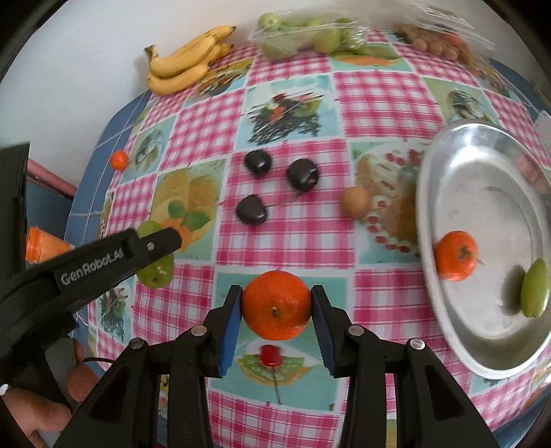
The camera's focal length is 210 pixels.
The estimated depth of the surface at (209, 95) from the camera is 271 mm.
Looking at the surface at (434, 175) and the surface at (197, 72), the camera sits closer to the surface at (434, 175).
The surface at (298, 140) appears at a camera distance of 196 mm.
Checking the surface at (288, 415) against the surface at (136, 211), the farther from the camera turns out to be the surface at (136, 211).
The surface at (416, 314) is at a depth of 126 mm.
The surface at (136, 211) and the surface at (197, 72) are 278 mm apart.
